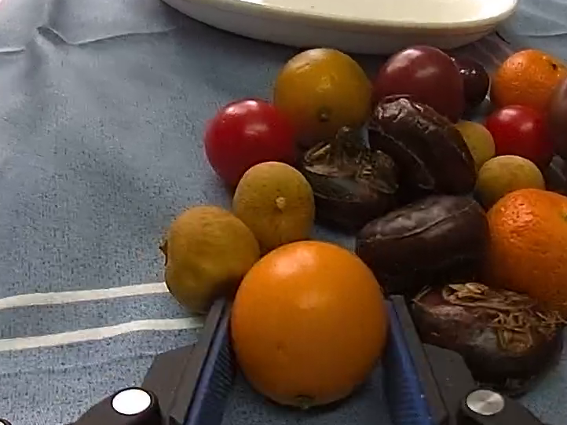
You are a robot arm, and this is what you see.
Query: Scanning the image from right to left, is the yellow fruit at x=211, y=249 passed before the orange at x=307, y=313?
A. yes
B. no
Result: B.
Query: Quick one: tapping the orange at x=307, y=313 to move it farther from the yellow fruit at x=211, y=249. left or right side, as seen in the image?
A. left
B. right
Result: A.
